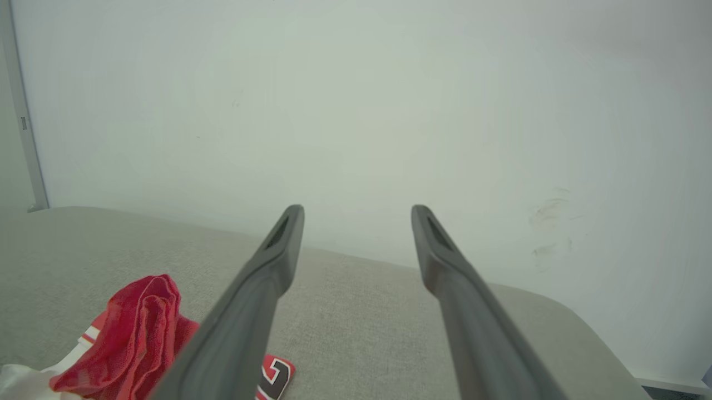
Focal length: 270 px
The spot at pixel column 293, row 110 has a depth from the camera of 62.8 cm.
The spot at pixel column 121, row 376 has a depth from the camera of 18.0 cm.
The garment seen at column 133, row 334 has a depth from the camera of 20.4 cm.
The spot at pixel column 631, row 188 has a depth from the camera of 54.2 cm.
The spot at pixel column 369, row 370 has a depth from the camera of 27.7 cm.
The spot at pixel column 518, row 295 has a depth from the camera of 47.1 cm.
